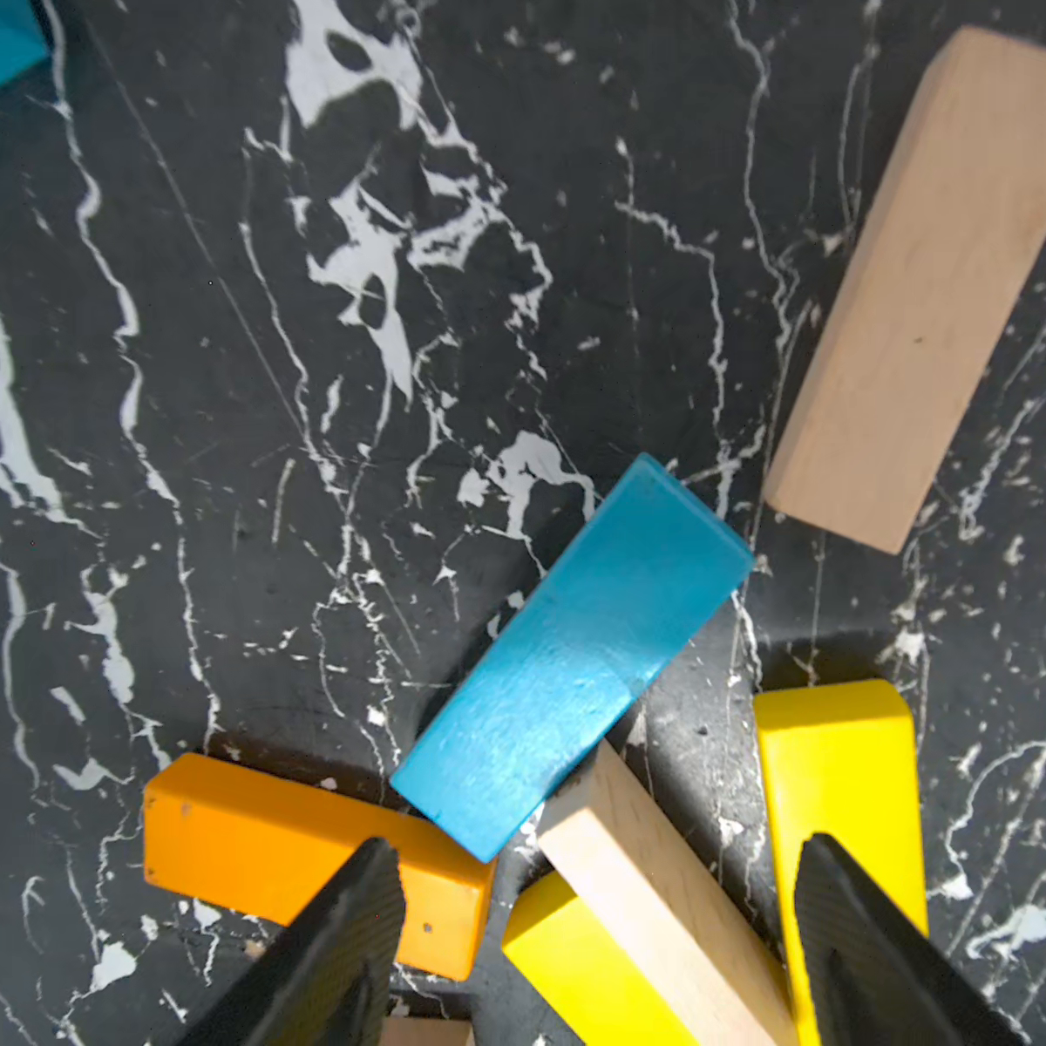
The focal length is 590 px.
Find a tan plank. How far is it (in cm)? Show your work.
Pixel: (1006, 106)
Edge pixels: (855, 252), (1007, 319)
Size in pixels = sqrt((1007 - 855)**2 + (319 - 252)**2) = 166 px
Physical size ~ 2.7 cm
Distance = focal length * physical size / size in pixels = 590 * 2.7 / 166 = 9.6 cm
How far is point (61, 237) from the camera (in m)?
0.130
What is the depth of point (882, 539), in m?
0.107
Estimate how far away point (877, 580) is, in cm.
12.4
